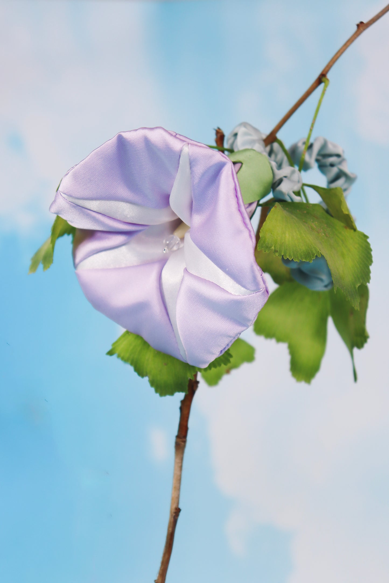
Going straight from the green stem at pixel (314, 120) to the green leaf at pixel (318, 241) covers 0.074 m.
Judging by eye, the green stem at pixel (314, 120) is 0.356 m from the camera.
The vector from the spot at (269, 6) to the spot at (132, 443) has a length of 0.294 m.
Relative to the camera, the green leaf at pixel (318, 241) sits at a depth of 0.311 m.
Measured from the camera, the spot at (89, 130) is 0.486 m away.
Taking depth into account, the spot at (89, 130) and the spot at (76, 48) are 0.056 m apart.
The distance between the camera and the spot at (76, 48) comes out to 0.494 m.
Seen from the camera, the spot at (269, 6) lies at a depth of 0.506 m.
